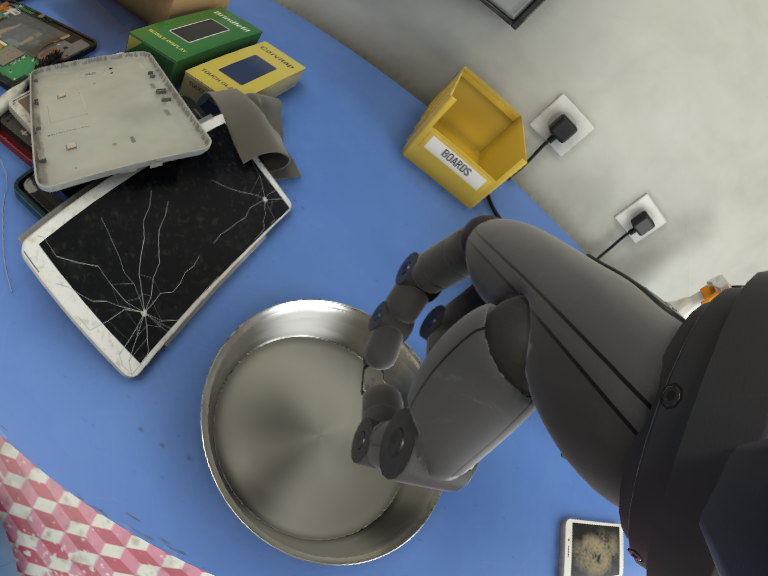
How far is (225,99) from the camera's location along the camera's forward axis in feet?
0.884

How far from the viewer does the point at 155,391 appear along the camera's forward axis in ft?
0.602

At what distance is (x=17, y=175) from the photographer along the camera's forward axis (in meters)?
0.175

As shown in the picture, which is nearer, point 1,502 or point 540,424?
point 540,424

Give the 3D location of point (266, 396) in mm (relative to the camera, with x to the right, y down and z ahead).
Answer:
(-67, 62, 210)

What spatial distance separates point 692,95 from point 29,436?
859mm

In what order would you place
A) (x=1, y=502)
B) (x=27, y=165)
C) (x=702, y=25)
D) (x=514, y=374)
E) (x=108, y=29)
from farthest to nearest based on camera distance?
1. (x=1, y=502)
2. (x=702, y=25)
3. (x=108, y=29)
4. (x=27, y=165)
5. (x=514, y=374)

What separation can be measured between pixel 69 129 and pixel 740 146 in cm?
90.6

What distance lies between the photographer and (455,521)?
0.813 feet

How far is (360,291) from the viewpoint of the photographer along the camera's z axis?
30.8cm

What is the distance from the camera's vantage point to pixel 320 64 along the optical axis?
18.50 inches

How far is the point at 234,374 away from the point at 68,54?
338mm

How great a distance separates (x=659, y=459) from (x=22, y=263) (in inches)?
11.21

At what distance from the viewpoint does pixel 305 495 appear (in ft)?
0.630

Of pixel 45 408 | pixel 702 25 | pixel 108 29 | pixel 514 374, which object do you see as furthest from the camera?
pixel 702 25

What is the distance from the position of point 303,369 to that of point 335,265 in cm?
10.1

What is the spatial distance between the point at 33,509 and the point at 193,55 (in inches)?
36.45

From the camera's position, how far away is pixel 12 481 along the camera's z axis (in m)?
0.489

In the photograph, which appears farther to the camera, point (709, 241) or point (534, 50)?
point (709, 241)

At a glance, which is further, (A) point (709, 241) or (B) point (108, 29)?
(A) point (709, 241)

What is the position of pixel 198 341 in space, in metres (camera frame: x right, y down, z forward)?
(-0.111, 0.032, 0.213)

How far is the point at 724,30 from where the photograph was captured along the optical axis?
0.347m

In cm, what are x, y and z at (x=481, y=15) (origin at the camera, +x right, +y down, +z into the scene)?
(15.1, -42.3, 48.7)
